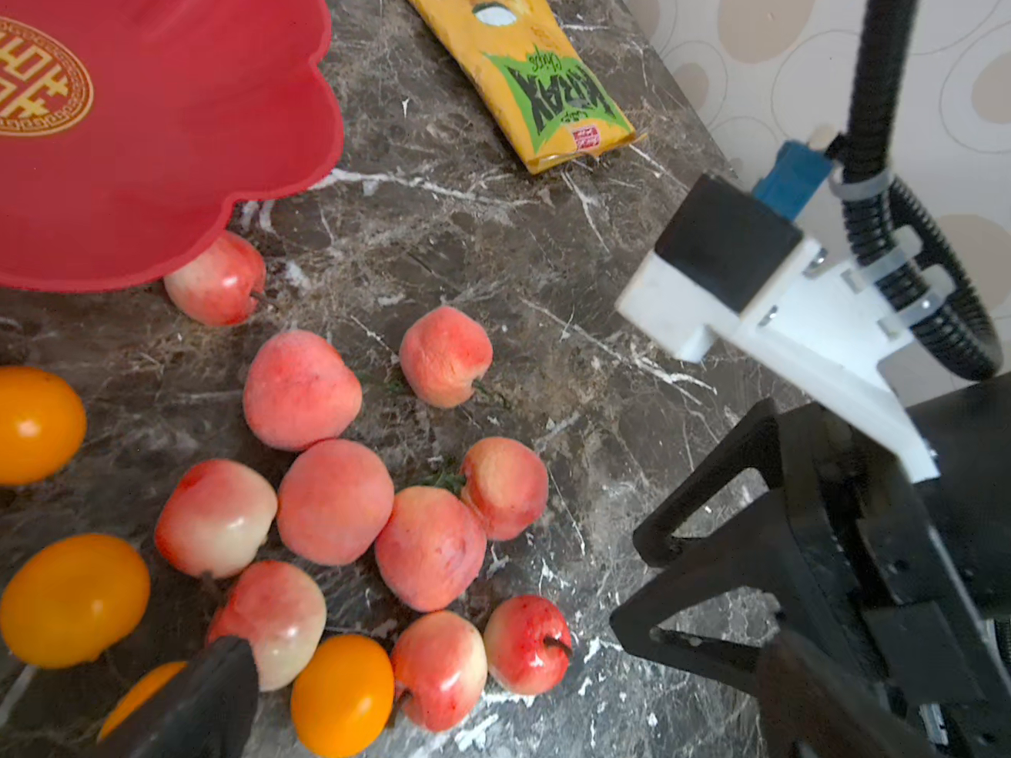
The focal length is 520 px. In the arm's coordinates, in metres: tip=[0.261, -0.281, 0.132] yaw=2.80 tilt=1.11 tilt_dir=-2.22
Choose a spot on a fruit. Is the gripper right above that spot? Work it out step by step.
Fruit: pixel (335, 502)
Spot straight below the gripper: (347, 684)
Offset right in the image ~ -0.016 m
Offset up in the image ~ 0.050 m
Image right, in the arm's axes = (cos(yaw), sin(yaw)) = (cos(2.80), sin(2.80)) = (-0.942, 0.335)
Image up, in the arm's axes = (-sin(yaw), cos(yaw)) = (-0.335, -0.942)
Move = offset right * image right + offset up * image up = -0.016 * (-0.942, 0.335) + 0.050 * (-0.335, -0.942) = (-0.002, -0.052) m
New position = tip + move = (0.261, -0.281) + (-0.002, -0.052) = (0.259, -0.333) m
Length of the move = sqrt((-0.002)**2 + (-0.052)**2) = 0.052 m
Lined up (within 0.02 m)? 0.052 >= 0.02, so no
